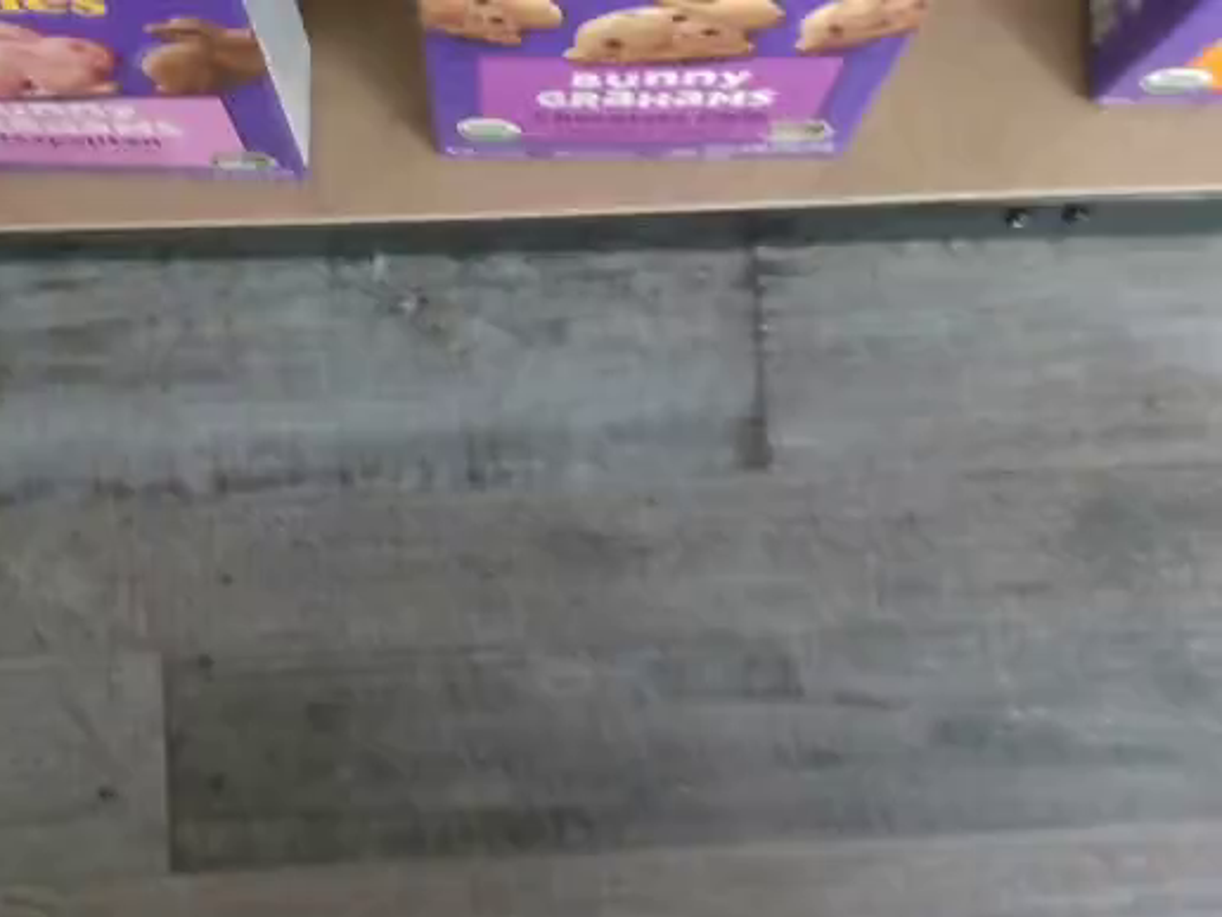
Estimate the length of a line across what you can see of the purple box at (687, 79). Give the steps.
Physical size ~ 13.5 cm
Edge pixels: (429, 79), (884, 79)
Size in pixels = 884 - 429 = 455 px
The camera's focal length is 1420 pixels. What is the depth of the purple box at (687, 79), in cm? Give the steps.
Depth = focal length * physical size / size in pixels = 1420 * 13.5 / 455 = 42.1 cm
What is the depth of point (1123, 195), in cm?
50.0
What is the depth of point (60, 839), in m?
0.553
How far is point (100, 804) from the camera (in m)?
0.553
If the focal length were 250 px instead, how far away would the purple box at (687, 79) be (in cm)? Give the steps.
Depth = focal length * physical size / size in pixels = 250 * 13.5 / 455 = 7.4 cm
